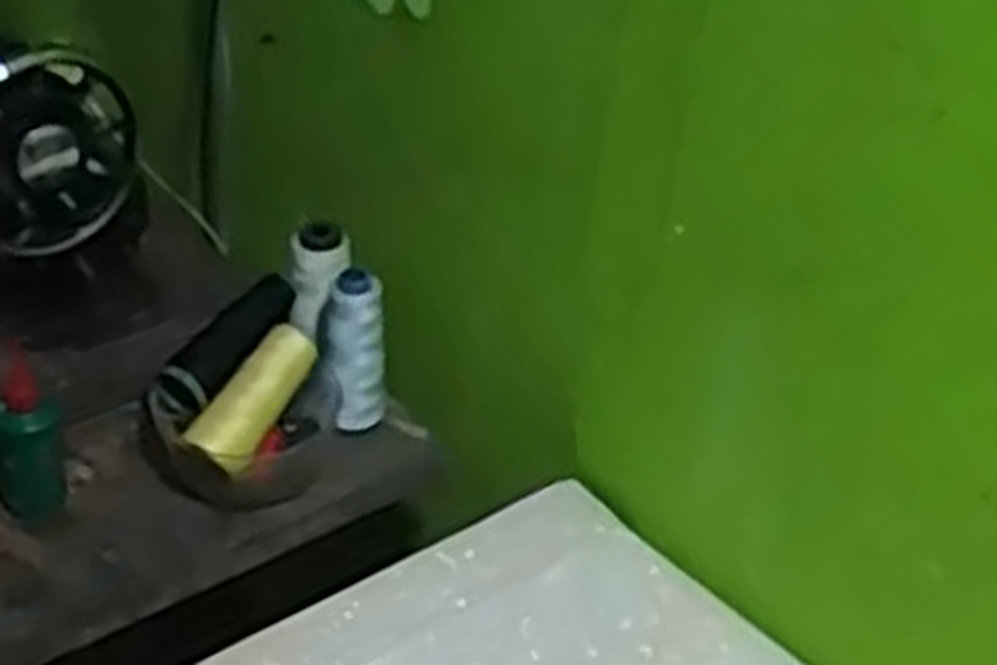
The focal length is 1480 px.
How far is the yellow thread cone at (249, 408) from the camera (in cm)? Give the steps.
Opposite edges: (301, 330), (209, 460)
Actual size ≈ 10.4 cm
Size in the image = √((301 - 209)² + (460 - 330)²) = 159 px
Distance from the camera = focal length · actual size / size in the image = 1480 · 10.4 / 159 = 96.8 cm
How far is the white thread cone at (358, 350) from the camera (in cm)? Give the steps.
Opposite edges: (351, 268), (357, 432)
Actual size ≈ 11.0 cm
Size in the image = √((357 - 351)² + (432 - 268)²) = 164 px
Distance from the camera = focal length · actual size / size in the image = 1480 · 11.0 / 164 = 99.3 cm
